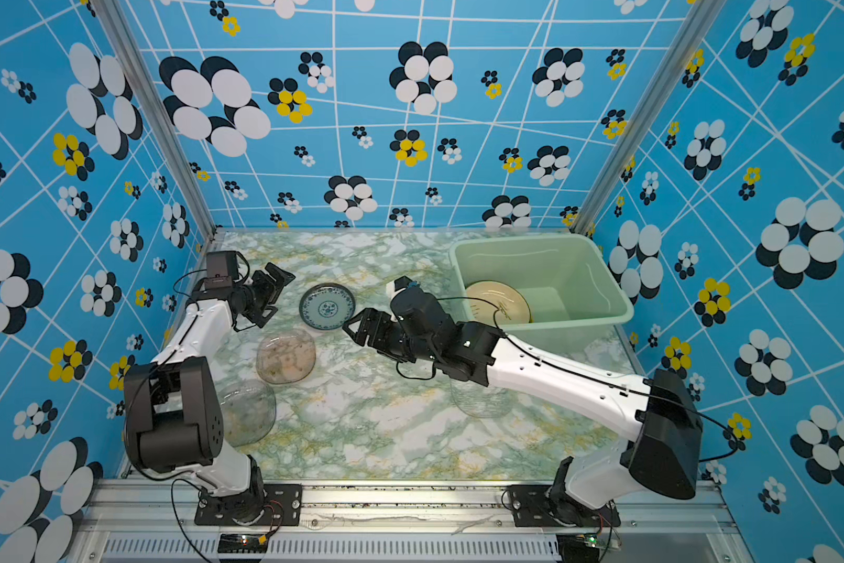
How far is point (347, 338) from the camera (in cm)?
99.1
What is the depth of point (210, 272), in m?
0.71
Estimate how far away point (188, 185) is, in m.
1.10
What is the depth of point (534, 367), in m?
0.50
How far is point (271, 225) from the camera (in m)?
1.26
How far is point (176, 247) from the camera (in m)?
1.09
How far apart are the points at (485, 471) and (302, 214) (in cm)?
85.5
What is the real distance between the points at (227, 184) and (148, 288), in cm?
36.9
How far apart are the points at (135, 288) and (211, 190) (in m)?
0.38
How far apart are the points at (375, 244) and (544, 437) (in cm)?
67.1
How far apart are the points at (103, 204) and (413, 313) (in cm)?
67.0
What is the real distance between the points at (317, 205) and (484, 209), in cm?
52.7
